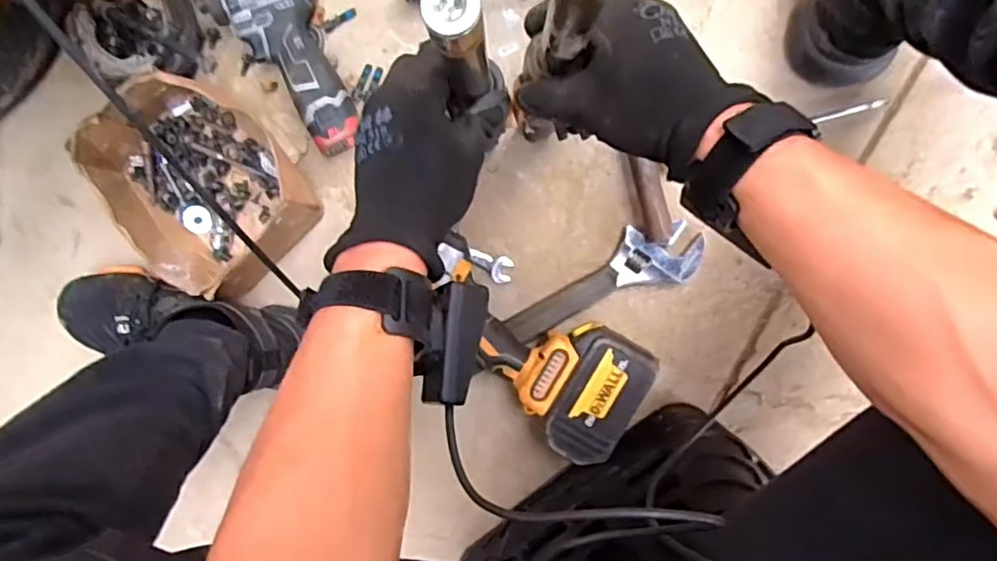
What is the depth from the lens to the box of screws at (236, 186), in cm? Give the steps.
Edges: (125, 83), (281, 260)
Real span across the line of sight ≈ 23.3 cm
Apparent span = sqrt((281 - 125)^2 + (260 - 83)^2) = 236 px
Focal length ≈ 620 px
Distance from the camera = focal length * real span / apparent span = 620 * 23.3 / 236 = 61.2 cm
